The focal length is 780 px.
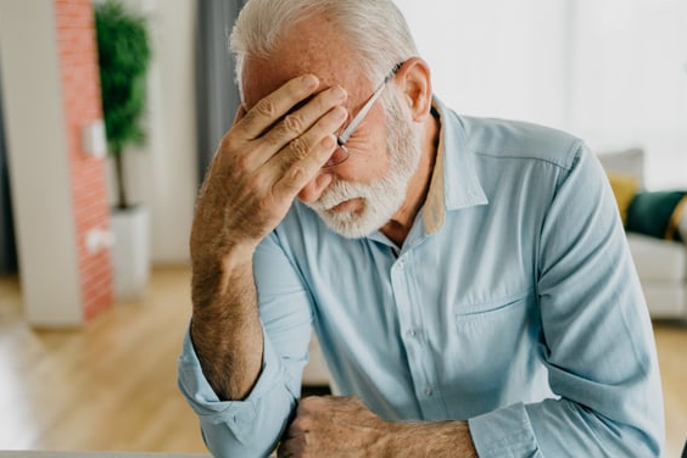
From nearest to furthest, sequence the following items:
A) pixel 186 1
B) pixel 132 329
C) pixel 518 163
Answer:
1. pixel 518 163
2. pixel 132 329
3. pixel 186 1

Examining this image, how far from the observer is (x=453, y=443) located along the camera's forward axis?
3.44ft

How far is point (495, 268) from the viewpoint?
4.07 ft

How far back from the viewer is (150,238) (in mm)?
6065

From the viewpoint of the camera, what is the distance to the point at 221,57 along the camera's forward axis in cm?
584

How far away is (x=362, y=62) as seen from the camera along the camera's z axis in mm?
1097

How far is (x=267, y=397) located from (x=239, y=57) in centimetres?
51

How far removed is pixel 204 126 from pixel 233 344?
4.99m

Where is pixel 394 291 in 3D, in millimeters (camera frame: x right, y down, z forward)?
(82, 102, 1268)

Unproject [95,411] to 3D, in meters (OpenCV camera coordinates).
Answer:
(-1.10, 0.80, 3.46)

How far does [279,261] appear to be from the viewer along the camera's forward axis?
130cm

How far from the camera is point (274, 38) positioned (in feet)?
3.51

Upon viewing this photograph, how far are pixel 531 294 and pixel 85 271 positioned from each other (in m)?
3.77

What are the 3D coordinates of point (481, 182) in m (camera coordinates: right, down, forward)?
(0.22, -0.08, 1.26)

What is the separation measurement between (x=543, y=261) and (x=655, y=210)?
3.48 m

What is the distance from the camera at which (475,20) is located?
5891 mm

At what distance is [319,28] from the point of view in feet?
3.52

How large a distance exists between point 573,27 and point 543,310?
16.9 feet

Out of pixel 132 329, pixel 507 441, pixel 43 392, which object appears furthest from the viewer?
pixel 132 329

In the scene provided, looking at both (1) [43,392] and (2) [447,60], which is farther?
(2) [447,60]

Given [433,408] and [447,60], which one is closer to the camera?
[433,408]

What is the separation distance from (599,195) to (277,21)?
541mm

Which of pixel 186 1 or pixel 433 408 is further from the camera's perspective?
pixel 186 1
